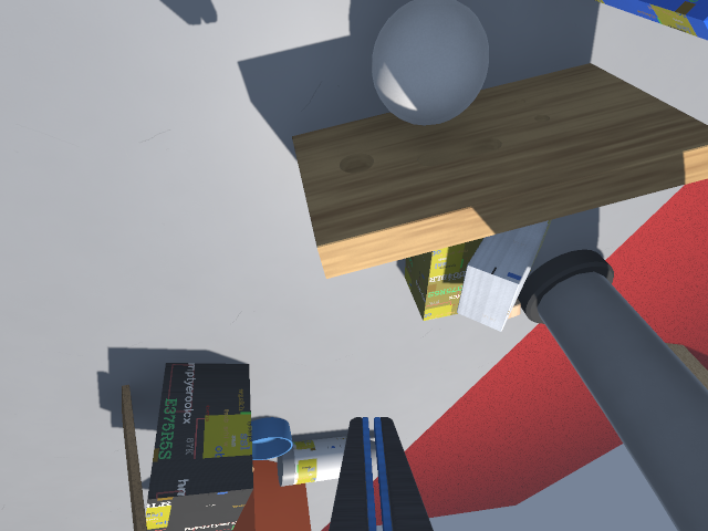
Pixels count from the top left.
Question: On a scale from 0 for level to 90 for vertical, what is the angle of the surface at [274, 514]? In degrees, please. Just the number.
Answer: 90

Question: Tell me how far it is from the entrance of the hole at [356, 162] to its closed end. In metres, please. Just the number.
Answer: 0.008

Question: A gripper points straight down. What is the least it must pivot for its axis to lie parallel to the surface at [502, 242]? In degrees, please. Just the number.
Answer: 0

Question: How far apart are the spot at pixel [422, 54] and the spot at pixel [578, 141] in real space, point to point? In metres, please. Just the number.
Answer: 0.087

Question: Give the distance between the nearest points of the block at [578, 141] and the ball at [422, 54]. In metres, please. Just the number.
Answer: 0.005

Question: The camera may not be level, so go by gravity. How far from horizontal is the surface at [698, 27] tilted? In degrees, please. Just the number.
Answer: 90

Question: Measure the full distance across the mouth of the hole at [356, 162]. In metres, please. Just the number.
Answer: 0.018

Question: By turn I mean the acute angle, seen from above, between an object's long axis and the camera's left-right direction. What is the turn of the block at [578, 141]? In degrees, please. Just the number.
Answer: 9

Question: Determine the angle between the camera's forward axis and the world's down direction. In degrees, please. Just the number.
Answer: 46

